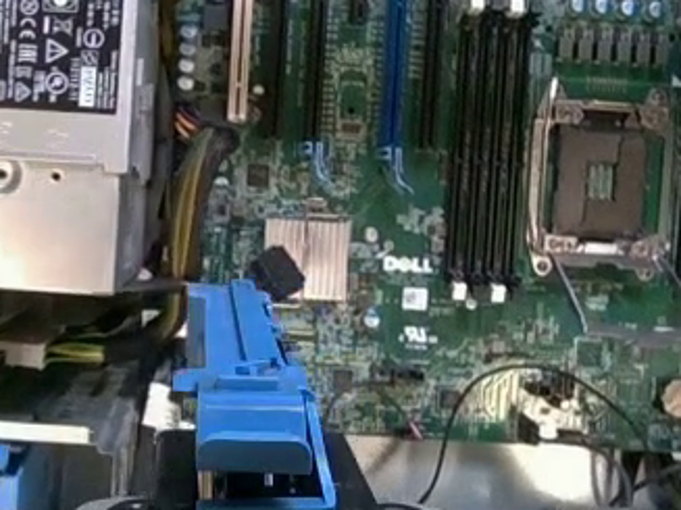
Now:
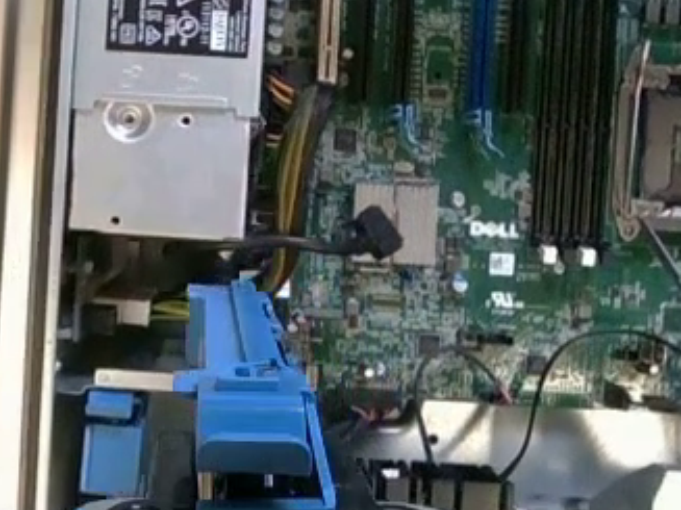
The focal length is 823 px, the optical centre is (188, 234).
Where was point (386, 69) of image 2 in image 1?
[299, 104]
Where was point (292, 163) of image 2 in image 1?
[185, 206]
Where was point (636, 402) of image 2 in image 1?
[546, 438]
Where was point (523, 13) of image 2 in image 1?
[436, 48]
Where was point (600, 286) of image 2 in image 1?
[514, 320]
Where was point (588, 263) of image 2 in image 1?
[498, 299]
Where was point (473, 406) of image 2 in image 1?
[387, 440]
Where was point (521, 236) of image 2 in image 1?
[435, 270]
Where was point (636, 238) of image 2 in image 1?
[549, 273]
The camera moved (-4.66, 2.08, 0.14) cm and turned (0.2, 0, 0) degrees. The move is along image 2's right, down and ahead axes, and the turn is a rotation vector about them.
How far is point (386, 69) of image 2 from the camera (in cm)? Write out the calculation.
In image 1: (299, 104)
Lens distortion: small
Corrected for the turn = (299, 104) rotated by (-0.2, 0, 0) degrees = (299, 107)
Disparity in x = 299 − 386 = -87 px
Pixels from centre = 299 − 188 = 111 px
Depth = (focal length × move right − pixels from centre × move ahead) ÷ disparity = (823 × (-4.66) − 111 × 0.14) ÷ (-87) = (-3835.18 − 15.54) ÷ (-87) = -3850.72 ÷ (-87) = 44.3 cm
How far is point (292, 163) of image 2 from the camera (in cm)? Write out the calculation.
In image 1: (185, 206)
Lens distortion: small
Corrected for the turn = (185, 206) rotated by (-0.2, 0, 0) degrees = (185, 209)
Disparity in x = 185 − 292 = -107 px
Pixels from centre = 185 − 188 = -3 px
Depth = (focal length × move right − pixels from centre × move ahead) ÷ disparity = (823 × (-4.66) − (-3) × 0.14) ÷ (-107) = (-3835.18 − (-0.42)) ÷ (-107) = -3834.76 ÷ (-107) = 35.8 cm
